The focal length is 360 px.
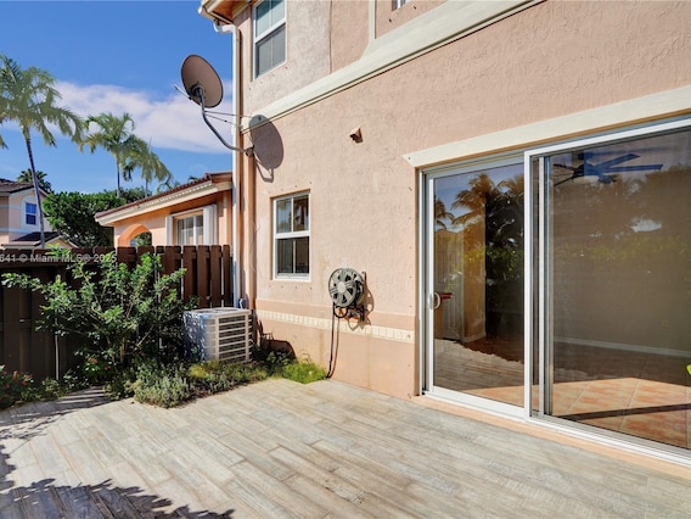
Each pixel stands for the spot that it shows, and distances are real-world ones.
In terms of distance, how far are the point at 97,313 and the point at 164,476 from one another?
122 inches

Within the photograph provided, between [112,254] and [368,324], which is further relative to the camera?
[112,254]

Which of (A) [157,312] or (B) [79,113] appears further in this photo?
(B) [79,113]

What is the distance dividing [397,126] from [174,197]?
6.01 metres

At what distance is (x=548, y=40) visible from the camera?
327cm

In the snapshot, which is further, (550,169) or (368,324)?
(368,324)

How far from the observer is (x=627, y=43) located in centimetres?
288

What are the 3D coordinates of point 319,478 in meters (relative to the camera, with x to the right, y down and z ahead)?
(-0.20, 1.66, 2.71)

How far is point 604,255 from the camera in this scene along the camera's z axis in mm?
3854

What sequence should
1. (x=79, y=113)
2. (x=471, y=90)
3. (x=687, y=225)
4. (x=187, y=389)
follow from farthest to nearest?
(x=79, y=113), (x=187, y=389), (x=471, y=90), (x=687, y=225)

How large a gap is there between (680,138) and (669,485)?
8.49 ft

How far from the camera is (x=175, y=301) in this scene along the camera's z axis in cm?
603

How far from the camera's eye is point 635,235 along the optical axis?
377cm

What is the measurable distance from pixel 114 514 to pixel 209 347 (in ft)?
10.7

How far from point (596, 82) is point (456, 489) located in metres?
3.47

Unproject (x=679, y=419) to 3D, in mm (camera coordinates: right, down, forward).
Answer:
(3120, 1493, 3288)

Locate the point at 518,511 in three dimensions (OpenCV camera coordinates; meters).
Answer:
(1.12, 1.62, 2.29)

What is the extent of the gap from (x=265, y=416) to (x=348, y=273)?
6.56 feet

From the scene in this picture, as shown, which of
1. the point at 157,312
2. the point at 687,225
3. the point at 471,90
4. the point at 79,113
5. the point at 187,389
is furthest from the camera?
the point at 79,113

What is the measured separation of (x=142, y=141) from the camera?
30.2m

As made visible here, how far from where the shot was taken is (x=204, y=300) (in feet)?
22.3

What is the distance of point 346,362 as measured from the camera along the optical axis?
5016 millimetres

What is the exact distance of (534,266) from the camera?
11.2ft
